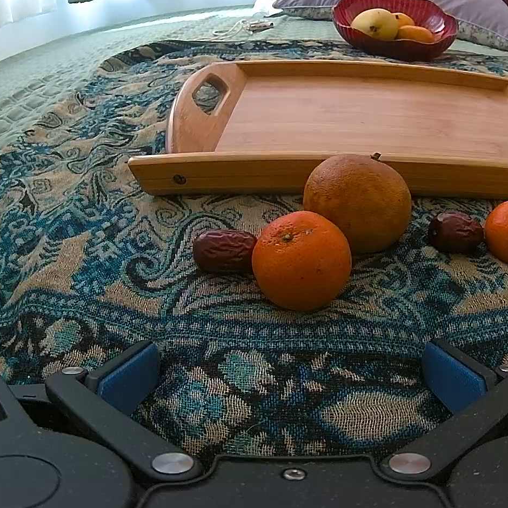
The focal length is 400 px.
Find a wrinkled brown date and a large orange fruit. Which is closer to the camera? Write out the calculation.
Wrinkled brown date: pixel (219, 251), depth ≈ 17.4 cm
Large orange fruit: pixel (302, 262), depth ≈ 15.4 cm
Depths: 15.4 < 17.4
Answer: large orange fruit
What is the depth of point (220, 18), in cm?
114.3
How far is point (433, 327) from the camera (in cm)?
15.7
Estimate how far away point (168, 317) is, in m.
0.163
